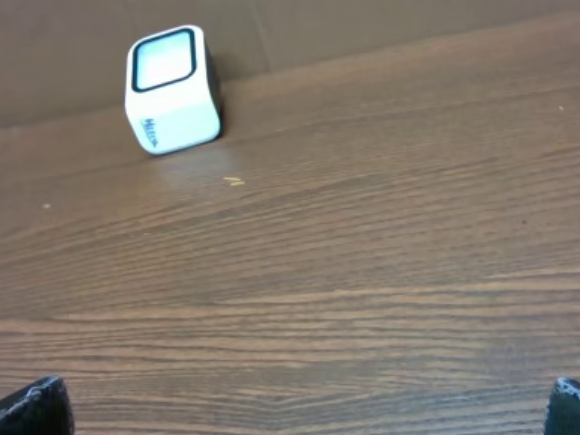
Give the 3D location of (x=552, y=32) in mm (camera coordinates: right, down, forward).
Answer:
(268, -189, 490)

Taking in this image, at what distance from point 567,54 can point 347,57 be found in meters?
0.237

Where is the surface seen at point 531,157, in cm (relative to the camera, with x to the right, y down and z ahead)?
(17.9, -4.5, 35.7)

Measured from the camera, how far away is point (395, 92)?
1.594 feet

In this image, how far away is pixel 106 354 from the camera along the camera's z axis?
0.331 meters

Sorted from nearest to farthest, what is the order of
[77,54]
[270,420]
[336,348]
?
[270,420] → [336,348] → [77,54]

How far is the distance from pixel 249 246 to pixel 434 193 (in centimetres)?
14.4

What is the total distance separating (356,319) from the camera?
0.960 ft

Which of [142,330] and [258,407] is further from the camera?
[142,330]

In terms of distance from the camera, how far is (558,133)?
0.368 metres

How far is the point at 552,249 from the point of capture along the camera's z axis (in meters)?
0.290

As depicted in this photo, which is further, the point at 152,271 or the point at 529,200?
the point at 152,271

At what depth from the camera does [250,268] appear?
35.4 centimetres

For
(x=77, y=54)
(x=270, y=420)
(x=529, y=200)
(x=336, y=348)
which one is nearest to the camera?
(x=270, y=420)

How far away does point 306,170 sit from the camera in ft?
1.406

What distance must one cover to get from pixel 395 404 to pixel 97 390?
18.7 cm

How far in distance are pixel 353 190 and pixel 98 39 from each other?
1.450ft

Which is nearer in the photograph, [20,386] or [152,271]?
[20,386]

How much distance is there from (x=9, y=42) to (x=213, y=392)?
606mm

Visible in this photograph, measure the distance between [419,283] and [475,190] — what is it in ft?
0.307

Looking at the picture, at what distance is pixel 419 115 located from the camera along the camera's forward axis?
44.5 cm

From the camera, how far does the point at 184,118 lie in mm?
502

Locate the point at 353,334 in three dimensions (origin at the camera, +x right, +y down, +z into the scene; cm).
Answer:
(3.7, 6.9, 28.6)
